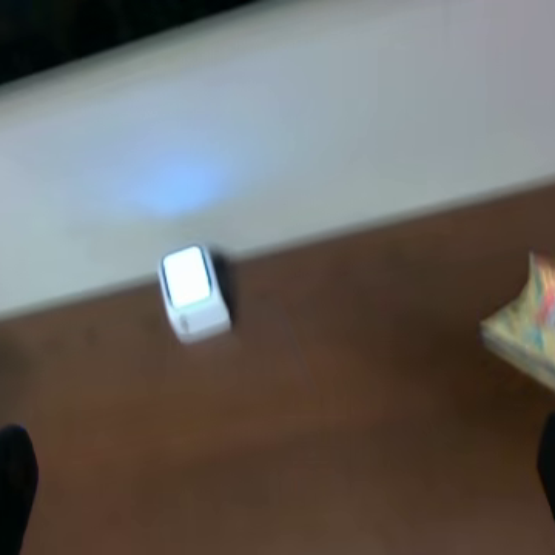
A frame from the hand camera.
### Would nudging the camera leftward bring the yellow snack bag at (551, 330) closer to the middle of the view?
No.

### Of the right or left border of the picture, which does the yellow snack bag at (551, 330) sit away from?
Left.

